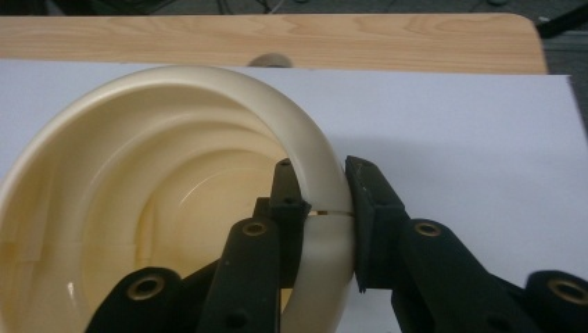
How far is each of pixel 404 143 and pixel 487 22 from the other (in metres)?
0.174

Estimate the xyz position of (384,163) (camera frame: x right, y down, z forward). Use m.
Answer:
(0.067, -0.002, 0.223)

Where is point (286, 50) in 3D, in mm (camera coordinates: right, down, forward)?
(-8, -121, 316)

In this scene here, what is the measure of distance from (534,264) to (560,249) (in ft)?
0.063

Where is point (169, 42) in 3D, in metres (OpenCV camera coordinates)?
(-0.144, -0.144, 0.349)

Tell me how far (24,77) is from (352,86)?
1.169 ft

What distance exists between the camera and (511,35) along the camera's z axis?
0.922ft

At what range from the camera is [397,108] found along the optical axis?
0.242 m

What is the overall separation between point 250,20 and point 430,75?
0.691 ft

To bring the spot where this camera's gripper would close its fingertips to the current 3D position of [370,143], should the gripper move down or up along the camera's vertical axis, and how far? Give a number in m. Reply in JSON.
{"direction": "up", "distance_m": 0.024}

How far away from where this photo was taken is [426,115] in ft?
0.772

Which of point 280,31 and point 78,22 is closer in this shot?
point 280,31

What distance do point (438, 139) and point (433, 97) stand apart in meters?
0.039

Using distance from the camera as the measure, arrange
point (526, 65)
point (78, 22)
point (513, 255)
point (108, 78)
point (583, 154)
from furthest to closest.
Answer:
point (78, 22)
point (108, 78)
point (526, 65)
point (583, 154)
point (513, 255)

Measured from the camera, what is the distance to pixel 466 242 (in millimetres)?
191

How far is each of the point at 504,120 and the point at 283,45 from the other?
21.6cm

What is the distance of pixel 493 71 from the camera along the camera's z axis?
267mm

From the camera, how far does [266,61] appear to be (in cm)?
31.4

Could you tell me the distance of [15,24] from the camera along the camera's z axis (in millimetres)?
411

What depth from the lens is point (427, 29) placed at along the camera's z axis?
0.984 ft

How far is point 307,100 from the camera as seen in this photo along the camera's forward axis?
25.9 cm

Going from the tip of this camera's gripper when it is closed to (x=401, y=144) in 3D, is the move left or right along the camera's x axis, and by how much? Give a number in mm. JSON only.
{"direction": "right", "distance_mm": 73}

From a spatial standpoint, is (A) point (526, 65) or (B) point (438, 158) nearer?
(B) point (438, 158)

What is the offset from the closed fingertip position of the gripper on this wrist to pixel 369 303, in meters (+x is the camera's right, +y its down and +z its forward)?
(0.038, 0.078, 0.073)

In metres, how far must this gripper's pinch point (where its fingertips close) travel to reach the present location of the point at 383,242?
0.043

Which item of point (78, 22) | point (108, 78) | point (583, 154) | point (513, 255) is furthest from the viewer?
point (78, 22)

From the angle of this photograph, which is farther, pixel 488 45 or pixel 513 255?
pixel 488 45
